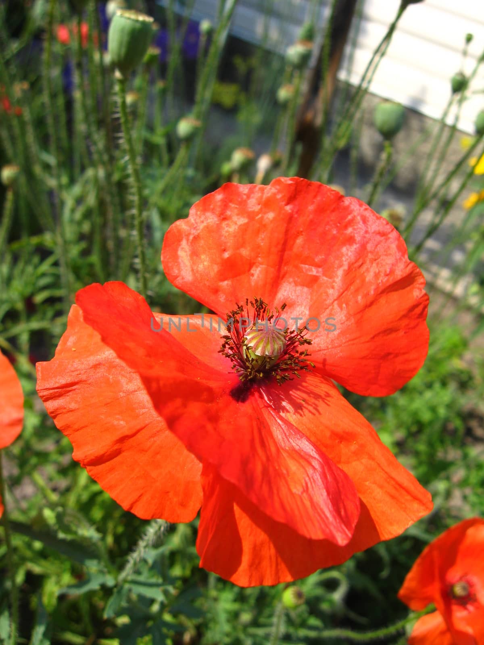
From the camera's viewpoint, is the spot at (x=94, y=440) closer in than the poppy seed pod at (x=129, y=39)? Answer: Yes
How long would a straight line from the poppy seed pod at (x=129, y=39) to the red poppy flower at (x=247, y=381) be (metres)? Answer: Close to 0.093 m.
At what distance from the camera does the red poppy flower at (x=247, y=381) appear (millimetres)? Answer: 185 mm.
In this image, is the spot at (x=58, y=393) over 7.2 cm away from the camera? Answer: Yes
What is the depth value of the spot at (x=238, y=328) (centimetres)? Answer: About 18.9 cm.
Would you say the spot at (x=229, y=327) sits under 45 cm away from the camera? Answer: Yes
